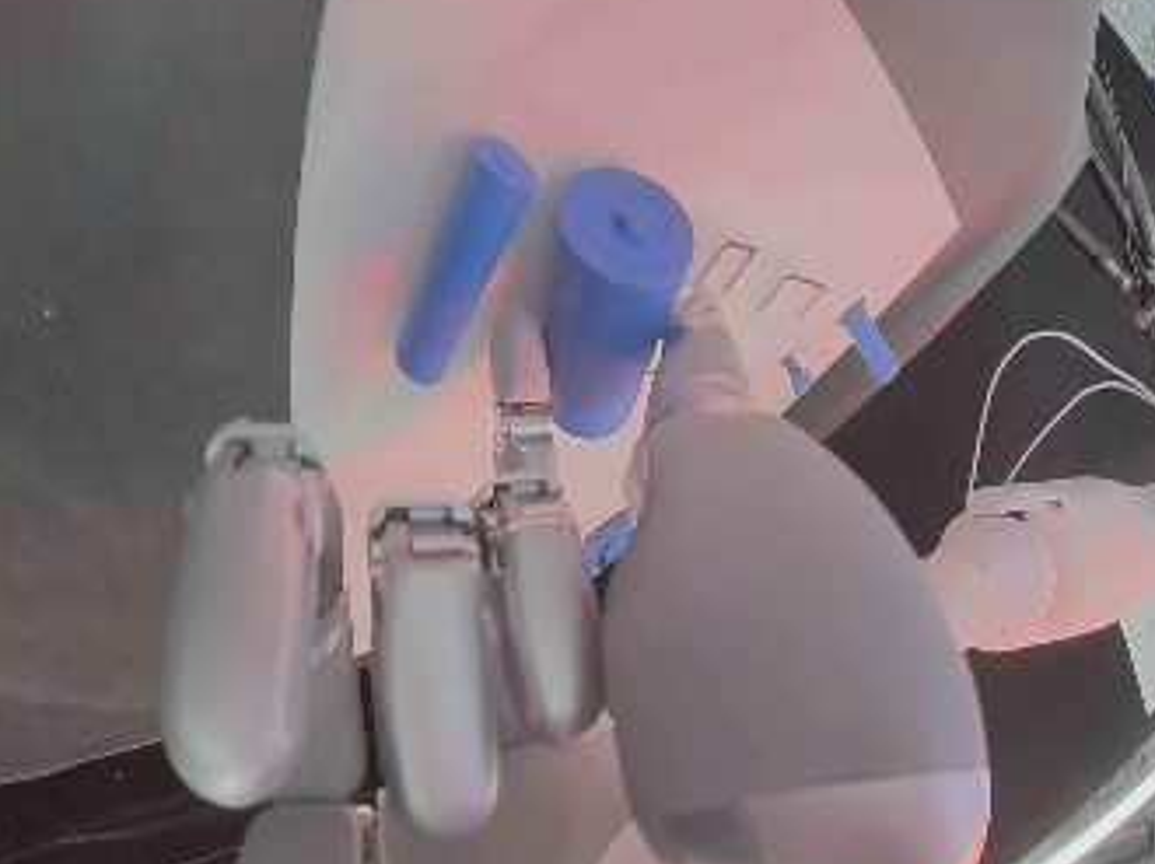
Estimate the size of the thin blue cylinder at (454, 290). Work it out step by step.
Physical size ≈ 4.8 cm
Opposite edges: (418, 383), (510, 148)
Size in the image = √((510 - 418)² + (383 - 148)²) = 252 px
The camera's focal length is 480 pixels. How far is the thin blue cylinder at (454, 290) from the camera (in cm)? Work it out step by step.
Distance = focal length × physical size / size in the image = 480 × 4.8 / 252 = 9.1 cm
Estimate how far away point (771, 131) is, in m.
0.121
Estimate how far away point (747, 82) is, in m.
0.103
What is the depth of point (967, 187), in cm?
23.4
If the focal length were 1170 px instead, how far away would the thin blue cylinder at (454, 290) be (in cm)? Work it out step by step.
Distance = focal length × physical size / size in the image = 1170 × 4.8 / 252 = 22.3 cm
